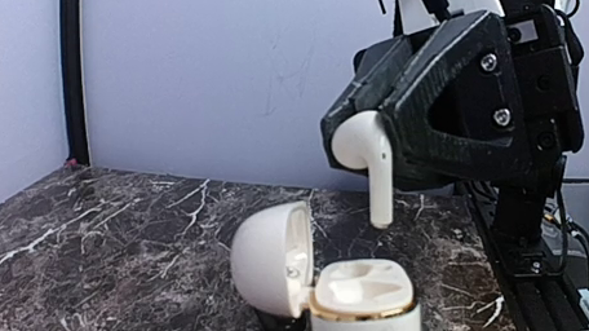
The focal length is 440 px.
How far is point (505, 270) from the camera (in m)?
0.456
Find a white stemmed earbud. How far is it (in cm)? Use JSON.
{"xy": [362, 148], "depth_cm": 12.0}
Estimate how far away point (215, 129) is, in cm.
75.6
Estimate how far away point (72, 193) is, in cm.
58.9
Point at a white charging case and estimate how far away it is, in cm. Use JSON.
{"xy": [364, 310], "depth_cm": 7.5}
